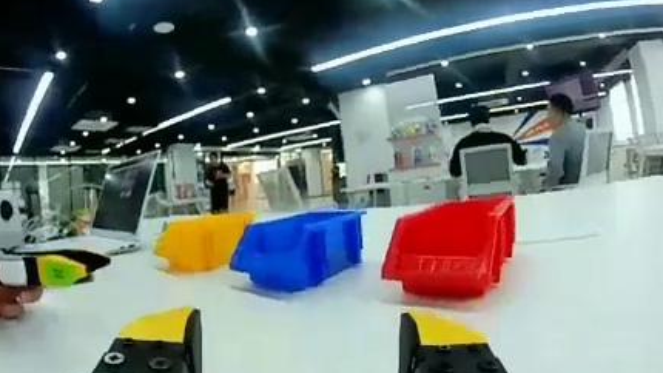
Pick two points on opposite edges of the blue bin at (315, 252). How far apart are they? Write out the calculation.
Physical span ≈ 18.1 cm
Edges: (231, 266), (361, 239)
Span in pixels = √((361 − 231)² + (266 − 239)²) = 133 px
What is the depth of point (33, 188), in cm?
101.8
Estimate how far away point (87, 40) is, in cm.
296.4
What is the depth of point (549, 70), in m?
4.457
